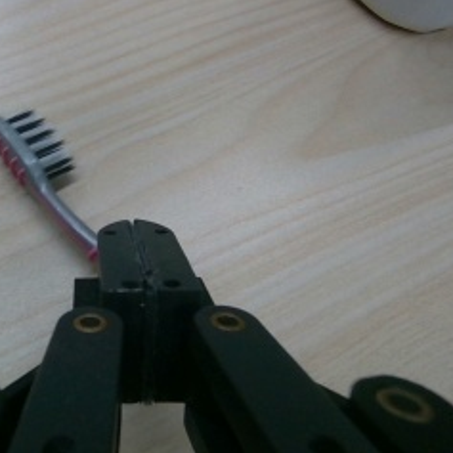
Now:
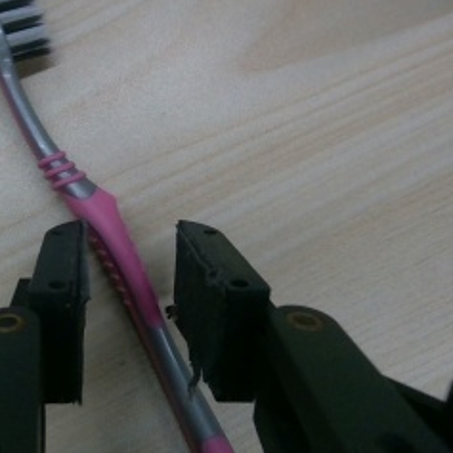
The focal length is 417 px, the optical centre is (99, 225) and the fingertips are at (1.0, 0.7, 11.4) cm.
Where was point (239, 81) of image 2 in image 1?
[300, 165]
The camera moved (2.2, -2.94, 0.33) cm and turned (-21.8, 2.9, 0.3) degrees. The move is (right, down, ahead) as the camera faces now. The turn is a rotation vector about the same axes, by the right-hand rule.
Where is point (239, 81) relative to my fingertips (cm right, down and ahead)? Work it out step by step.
Match in image 1: (300, 165)
Lens distortion: small
Without the rotation = (300, 165) rotated by (21.8, -2.9, -0.3) degrees = (300, -13)
Shift in y = -13 - 81 = -94 px
Pixels from centre = -13 - 225 = -238 px
Depth = (focal length * move down - pixels from centre * move ahead) / shift = (417 * (-2.94) - (-238) * 0.33) / (-94) = (-1225.98 - (-78.54)) / (-94) = -1147.44 / (-94) = 12.2 cm
Right of the camera = (x - centre x) * depth / focal length = (239 - 99) * 12.2 / 417 = 4.1 cm
Down from the camera = (y - centre y) * depth / focal length = (81 - 225) * 12.2 / 417 = -4.2 cm
Offset = (right, down, depth) - fingertips = (4.1, -4.2, 12.2) - (1.0, 0.7, 11.4) = (3.1, -4.9, 0.8) cm
Between the fingers? no
